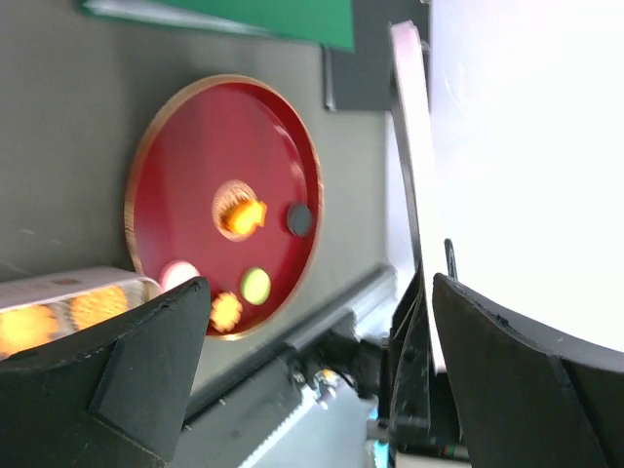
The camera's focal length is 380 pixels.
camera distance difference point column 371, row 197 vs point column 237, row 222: 32 centimetres
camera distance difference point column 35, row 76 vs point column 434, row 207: 10 centimetres
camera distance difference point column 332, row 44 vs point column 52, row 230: 14 centimetres
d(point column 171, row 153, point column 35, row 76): 12 centimetres
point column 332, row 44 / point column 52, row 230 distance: 35 centimetres
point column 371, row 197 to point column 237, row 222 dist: 38 centimetres
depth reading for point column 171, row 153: 38 centimetres
